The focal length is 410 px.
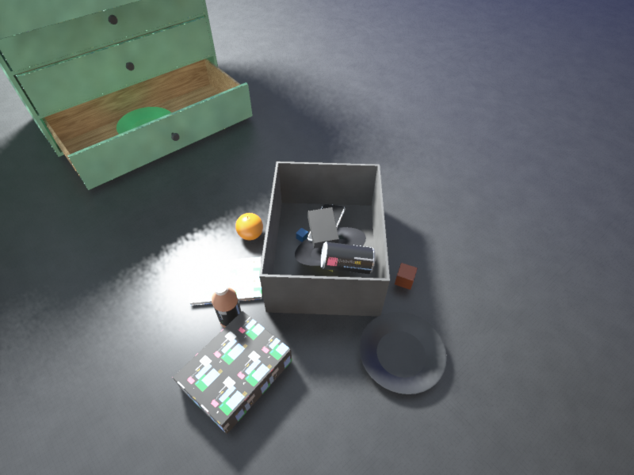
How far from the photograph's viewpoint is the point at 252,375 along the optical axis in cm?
90.1

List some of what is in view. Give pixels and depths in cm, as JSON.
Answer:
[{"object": "box", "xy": [234, 370], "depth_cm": 90.8}, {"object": "cube", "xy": [406, 275], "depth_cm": 109.3}, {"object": "book", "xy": [229, 273], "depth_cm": 113.3}, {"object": "plate", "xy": [402, 352], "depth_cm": 100.2}]

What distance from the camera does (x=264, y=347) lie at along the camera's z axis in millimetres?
942

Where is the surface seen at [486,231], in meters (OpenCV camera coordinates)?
(0.519, -0.018, 1.251)

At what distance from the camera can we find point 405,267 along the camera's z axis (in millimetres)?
1109

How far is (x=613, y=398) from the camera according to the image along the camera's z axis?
93.8 centimetres

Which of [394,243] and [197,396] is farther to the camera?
[394,243]

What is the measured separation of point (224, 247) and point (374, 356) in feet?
1.747

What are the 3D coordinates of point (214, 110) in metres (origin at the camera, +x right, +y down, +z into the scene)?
(-0.368, -0.456, 1.468)

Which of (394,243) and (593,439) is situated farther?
(394,243)

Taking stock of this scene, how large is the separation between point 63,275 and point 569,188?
5.222 ft

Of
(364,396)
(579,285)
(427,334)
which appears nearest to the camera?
(364,396)

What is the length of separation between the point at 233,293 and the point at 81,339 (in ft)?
1.353

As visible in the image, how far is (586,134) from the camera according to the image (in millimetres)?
1554

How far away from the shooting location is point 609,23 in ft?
7.067

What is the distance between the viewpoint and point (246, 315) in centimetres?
99.4

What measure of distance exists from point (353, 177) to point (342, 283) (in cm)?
39.7

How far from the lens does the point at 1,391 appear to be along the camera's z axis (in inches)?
37.13
